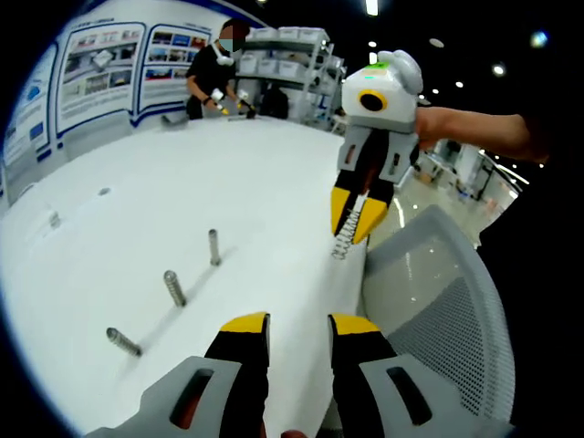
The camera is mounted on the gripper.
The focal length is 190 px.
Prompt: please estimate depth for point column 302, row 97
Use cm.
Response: The camera is 194 centimetres from point column 302, row 97.

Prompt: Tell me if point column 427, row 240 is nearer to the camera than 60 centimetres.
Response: Yes

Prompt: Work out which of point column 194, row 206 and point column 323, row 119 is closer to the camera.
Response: Point column 194, row 206, it seems.

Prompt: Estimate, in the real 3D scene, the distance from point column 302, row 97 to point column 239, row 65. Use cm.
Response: They're about 112 centimetres apart.

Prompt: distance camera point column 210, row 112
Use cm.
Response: Depth: 120 centimetres.

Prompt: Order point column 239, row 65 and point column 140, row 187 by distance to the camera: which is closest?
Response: Closer: point column 140, row 187

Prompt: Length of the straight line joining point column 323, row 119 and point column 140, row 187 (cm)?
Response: Approximately 364 centimetres.

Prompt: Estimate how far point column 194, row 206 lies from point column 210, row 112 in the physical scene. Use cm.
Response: It comes to 127 centimetres.

